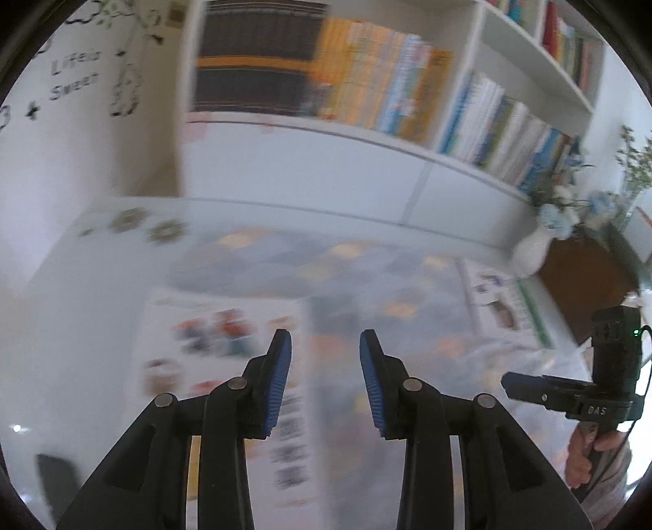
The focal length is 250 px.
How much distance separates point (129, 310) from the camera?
0.839 feet

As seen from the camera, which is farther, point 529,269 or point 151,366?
point 529,269

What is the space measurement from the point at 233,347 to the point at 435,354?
0.265m

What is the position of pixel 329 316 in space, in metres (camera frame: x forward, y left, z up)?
(0.324, -0.004, -0.067)

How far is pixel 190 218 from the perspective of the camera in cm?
42.1

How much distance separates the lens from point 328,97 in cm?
40.4

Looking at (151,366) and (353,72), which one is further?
(353,72)

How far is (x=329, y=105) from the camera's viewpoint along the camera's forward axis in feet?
1.362

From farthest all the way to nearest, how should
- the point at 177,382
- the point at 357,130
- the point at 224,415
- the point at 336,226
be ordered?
the point at 336,226, the point at 357,130, the point at 177,382, the point at 224,415

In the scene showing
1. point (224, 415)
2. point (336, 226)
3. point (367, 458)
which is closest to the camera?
point (224, 415)

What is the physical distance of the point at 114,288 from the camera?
27.1 cm

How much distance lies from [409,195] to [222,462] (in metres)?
0.553

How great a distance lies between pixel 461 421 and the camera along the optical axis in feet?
0.205

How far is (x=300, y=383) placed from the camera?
0.660 ft

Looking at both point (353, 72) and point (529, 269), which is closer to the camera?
point (353, 72)

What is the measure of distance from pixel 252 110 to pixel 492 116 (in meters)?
0.531

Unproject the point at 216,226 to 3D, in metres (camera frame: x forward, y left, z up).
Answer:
(0.419, 0.196, 0.071)

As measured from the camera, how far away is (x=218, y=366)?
18.9cm

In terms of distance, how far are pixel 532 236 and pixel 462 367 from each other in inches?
18.83

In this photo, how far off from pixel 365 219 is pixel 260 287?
30.3cm

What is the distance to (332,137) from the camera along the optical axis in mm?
421

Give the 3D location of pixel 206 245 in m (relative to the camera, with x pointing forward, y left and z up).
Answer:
(0.377, 0.194, 0.032)

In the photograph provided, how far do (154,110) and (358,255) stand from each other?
7.475ft
